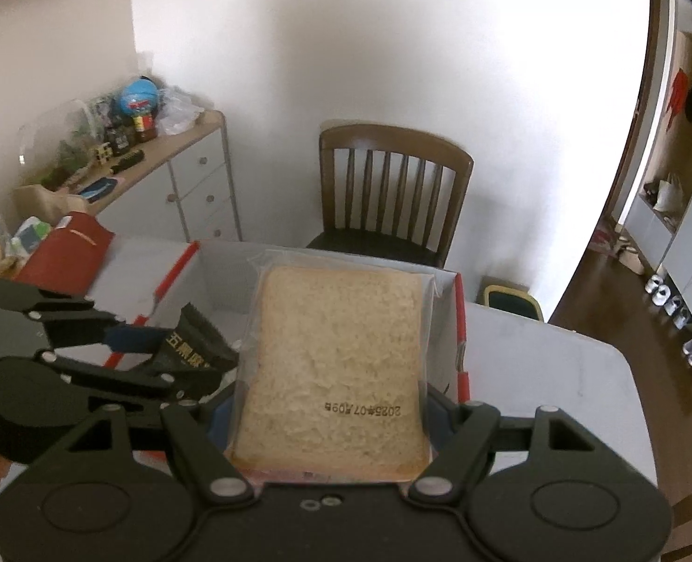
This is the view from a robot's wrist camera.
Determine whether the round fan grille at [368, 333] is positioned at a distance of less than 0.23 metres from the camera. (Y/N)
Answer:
I can't find the round fan grille in this picture.
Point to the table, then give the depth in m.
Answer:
[549, 384], 0.343 metres
